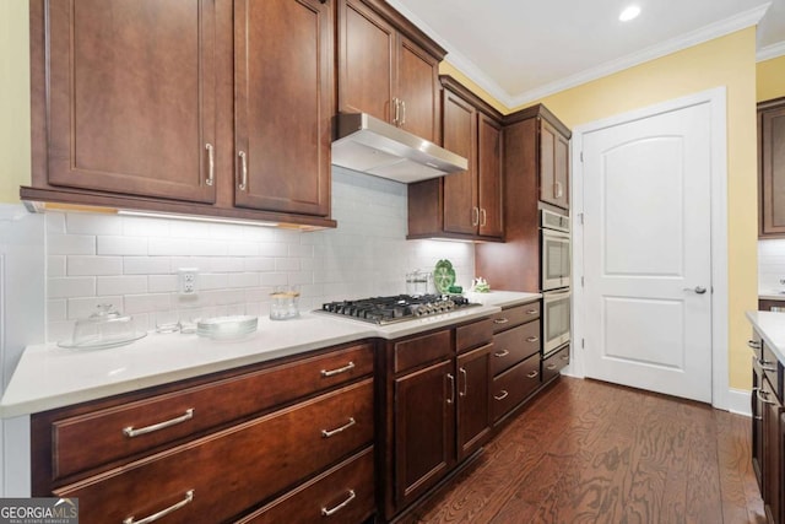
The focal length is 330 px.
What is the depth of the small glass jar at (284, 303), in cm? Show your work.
Edges: (284, 287), (284, 320)
True size ≈ 17.7 cm
Size in pixels = 320 - 287 = 33 px
Depth = focal length · true size / size in pixels = 330 · 17.7 / 33 = 177.0 cm
